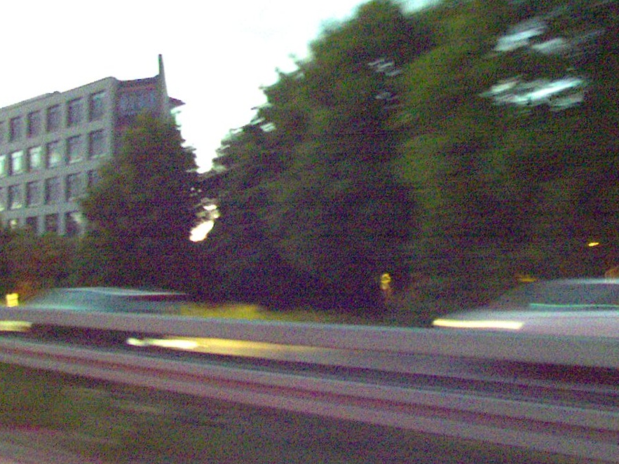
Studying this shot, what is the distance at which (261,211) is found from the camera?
3109cm

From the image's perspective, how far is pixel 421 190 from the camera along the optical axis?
22.7 meters

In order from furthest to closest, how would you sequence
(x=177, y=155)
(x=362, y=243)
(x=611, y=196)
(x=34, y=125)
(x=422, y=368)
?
(x=34, y=125)
(x=177, y=155)
(x=362, y=243)
(x=611, y=196)
(x=422, y=368)

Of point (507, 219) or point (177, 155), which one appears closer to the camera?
point (507, 219)

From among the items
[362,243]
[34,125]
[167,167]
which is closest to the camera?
[362,243]

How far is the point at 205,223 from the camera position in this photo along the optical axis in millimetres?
38664

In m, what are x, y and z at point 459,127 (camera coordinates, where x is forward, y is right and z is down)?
(18.77, 3.85, -2.61)

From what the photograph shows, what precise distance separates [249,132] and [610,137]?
78.0ft

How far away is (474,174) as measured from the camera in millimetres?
18556

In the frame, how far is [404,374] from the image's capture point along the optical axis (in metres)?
11.3

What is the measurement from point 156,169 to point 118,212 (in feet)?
11.0

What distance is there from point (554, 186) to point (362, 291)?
3748 cm

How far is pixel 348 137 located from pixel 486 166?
317 inches

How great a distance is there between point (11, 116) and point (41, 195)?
1053cm

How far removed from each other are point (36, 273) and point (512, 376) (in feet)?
147

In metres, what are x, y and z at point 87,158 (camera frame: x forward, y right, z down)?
(61.64, -19.96, -6.45)

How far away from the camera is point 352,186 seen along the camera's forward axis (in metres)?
25.2

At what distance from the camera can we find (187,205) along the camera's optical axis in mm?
36958

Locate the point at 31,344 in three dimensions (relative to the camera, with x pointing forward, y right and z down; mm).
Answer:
(8707, -3595, 1406)

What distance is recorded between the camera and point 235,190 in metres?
35.0

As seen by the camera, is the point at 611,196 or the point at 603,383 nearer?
the point at 603,383

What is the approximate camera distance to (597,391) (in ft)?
31.9

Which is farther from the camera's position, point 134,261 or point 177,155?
point 177,155
